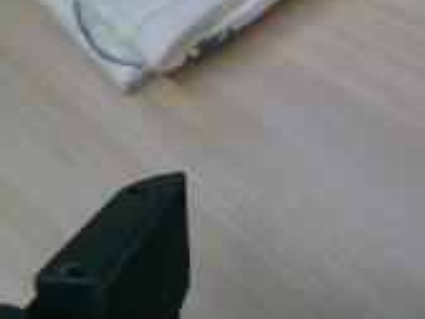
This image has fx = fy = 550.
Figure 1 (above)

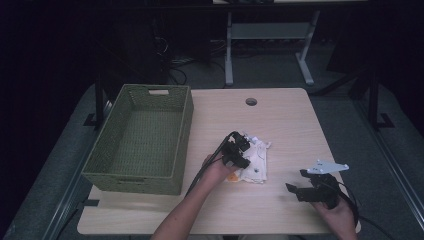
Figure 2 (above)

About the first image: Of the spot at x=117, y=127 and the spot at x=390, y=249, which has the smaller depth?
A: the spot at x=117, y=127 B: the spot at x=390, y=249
B
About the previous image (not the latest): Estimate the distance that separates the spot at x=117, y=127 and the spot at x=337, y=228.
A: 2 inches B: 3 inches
B
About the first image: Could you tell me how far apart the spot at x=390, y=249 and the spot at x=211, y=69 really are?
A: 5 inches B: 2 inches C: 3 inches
C
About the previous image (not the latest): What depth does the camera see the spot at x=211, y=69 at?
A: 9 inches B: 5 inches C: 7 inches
C
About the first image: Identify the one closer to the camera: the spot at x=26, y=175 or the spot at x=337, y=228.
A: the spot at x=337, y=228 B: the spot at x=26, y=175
A
